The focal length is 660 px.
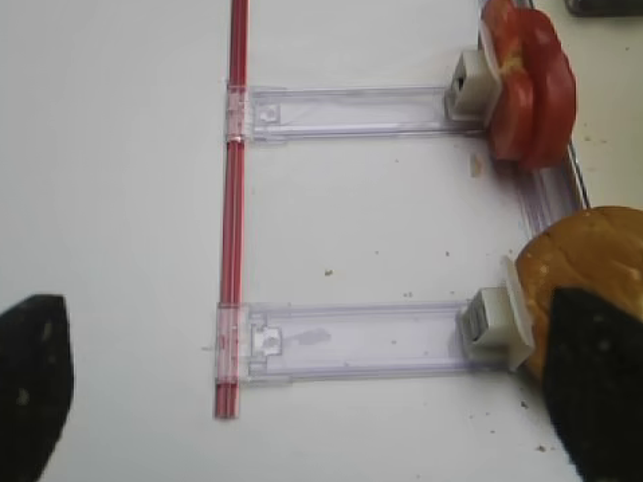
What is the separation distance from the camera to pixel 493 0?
0.31 meters

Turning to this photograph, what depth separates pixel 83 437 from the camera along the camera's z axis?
286 millimetres

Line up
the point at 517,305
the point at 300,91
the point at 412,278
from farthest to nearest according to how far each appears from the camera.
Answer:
the point at 300,91
the point at 412,278
the point at 517,305

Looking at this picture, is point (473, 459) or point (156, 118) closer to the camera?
point (473, 459)

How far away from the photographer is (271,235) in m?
0.32

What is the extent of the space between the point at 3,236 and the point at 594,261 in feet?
0.89

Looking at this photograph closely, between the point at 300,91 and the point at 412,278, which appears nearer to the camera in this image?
the point at 412,278

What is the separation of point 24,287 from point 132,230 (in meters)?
0.06

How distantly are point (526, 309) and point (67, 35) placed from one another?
0.28 meters

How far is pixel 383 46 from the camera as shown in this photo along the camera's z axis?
36.8cm

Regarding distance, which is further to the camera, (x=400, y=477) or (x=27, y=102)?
(x=27, y=102)

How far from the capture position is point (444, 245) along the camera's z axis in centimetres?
32.3

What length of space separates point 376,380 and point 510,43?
0.17 m

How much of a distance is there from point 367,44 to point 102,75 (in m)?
0.15

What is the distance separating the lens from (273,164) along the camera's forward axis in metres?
0.34

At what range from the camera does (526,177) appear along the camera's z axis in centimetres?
33.8

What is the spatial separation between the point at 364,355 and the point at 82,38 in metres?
0.23

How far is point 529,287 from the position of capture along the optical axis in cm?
28.3

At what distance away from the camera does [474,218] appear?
1.078 ft

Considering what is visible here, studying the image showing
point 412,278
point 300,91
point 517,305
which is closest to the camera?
point 517,305

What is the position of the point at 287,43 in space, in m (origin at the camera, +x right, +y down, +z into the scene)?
(-0.019, -0.112, 0.365)

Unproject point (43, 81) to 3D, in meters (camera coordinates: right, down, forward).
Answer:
(-0.151, -0.087, 0.350)

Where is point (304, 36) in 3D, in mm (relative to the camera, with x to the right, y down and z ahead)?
(-10, -116, 367)
